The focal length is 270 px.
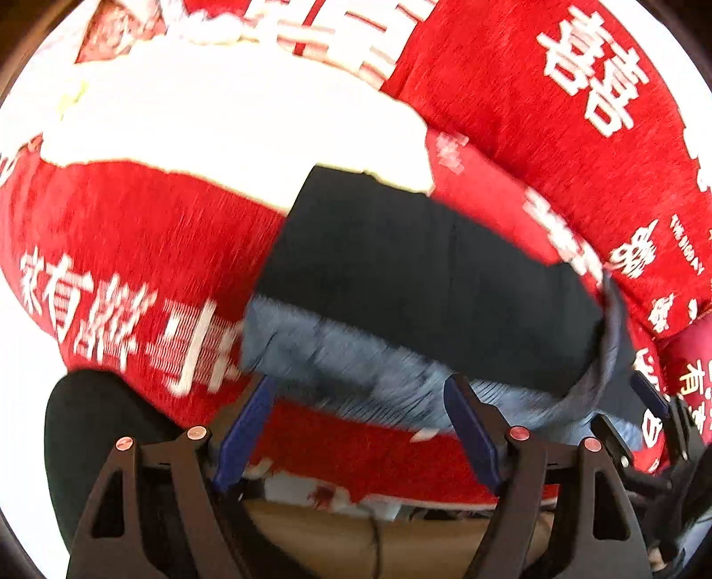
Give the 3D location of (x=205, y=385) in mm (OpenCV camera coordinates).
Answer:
(-91, 50, 141)

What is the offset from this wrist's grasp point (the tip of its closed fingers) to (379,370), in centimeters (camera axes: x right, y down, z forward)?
(1.2, 0.5, 2.4)

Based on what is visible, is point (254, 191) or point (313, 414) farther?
point (254, 191)

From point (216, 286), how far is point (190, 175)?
0.367ft

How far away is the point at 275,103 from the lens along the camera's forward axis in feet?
0.864

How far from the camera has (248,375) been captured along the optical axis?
15.0cm

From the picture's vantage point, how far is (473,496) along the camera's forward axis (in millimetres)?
166

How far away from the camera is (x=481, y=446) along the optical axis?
7.2 centimetres

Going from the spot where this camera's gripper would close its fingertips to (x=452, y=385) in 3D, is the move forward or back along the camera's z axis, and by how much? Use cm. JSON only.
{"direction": "back", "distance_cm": 2.7}

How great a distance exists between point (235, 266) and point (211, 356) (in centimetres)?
6.1

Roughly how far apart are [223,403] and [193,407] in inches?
0.79

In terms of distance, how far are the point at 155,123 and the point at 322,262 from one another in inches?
10.60

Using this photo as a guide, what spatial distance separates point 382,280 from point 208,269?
0.116 meters

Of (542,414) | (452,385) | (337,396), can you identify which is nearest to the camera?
(452,385)

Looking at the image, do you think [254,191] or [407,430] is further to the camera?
[254,191]

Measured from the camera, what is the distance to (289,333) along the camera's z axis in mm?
152

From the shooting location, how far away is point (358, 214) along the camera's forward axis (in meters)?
0.198

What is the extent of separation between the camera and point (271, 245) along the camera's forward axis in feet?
0.603

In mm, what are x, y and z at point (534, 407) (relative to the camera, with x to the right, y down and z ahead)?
(142, 85, 177)

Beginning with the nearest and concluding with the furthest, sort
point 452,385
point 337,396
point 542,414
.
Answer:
point 452,385 → point 337,396 → point 542,414

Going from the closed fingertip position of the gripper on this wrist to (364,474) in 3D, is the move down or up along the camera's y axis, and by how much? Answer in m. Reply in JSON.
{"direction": "down", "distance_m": 0.077}

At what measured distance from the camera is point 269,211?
0.194 m

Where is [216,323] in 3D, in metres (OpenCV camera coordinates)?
(-0.088, 0.013, 0.154)

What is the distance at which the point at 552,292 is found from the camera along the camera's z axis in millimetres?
235

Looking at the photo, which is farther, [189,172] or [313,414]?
[189,172]

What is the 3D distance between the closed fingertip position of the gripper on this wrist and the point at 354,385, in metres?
0.024

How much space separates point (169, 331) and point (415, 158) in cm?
33.8
